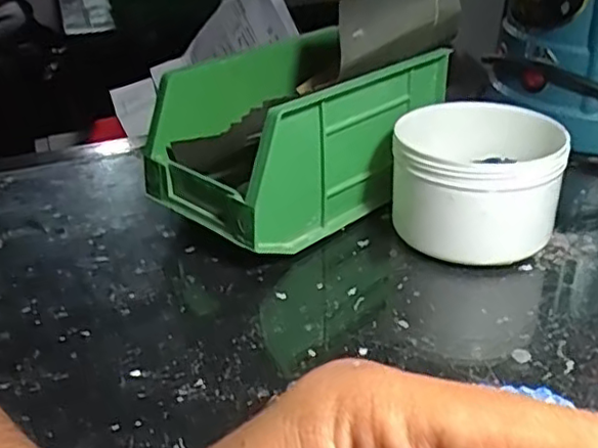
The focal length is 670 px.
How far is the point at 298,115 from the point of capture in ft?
1.118

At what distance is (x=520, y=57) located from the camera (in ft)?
1.567

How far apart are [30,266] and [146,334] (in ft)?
0.332

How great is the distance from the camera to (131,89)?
62.0cm

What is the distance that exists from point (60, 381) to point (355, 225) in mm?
187

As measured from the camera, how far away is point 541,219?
0.352 metres

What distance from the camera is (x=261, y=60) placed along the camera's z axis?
1.383ft

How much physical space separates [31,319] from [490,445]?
0.926ft

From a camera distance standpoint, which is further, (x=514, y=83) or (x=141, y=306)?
(x=514, y=83)

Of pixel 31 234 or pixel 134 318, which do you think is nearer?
pixel 134 318

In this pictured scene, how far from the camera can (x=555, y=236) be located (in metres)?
0.376

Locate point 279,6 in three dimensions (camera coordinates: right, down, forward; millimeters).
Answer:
(-17, -185, 571)

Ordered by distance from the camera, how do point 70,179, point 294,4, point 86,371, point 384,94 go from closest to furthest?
point 86,371 → point 384,94 → point 70,179 → point 294,4

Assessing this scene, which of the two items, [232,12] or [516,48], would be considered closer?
[516,48]

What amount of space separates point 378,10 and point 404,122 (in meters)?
0.065

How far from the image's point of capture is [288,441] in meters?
0.115

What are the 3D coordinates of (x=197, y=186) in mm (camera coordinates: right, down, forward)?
(-58, -21, 384)

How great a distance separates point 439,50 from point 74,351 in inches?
10.47

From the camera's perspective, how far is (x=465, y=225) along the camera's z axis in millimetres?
346

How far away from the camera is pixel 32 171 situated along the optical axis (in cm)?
49.0

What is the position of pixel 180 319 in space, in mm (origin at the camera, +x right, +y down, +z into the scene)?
(-58, 47, 330)

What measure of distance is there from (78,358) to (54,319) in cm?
3.5

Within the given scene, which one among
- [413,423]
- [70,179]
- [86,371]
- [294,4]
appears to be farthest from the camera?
[294,4]
